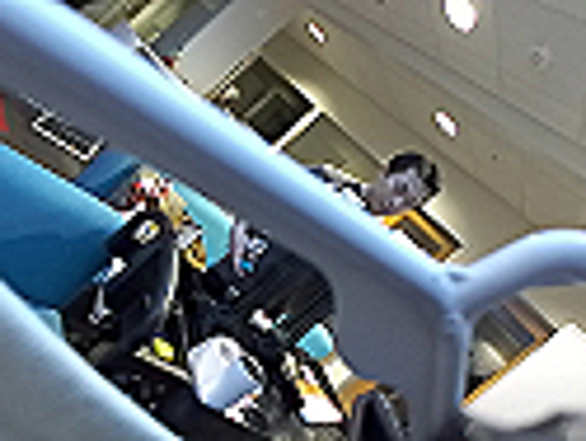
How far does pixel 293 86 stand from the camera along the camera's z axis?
3889 millimetres

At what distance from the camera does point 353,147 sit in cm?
383.9

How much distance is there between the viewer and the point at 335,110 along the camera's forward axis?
3.847 m

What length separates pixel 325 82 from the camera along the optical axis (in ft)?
12.683

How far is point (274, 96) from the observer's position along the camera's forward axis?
389.5cm

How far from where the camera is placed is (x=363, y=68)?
12.464 feet

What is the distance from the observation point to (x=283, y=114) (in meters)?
3.888

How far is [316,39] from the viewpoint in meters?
3.878

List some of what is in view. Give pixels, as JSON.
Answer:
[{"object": "sofa", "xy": [7, 213]}]
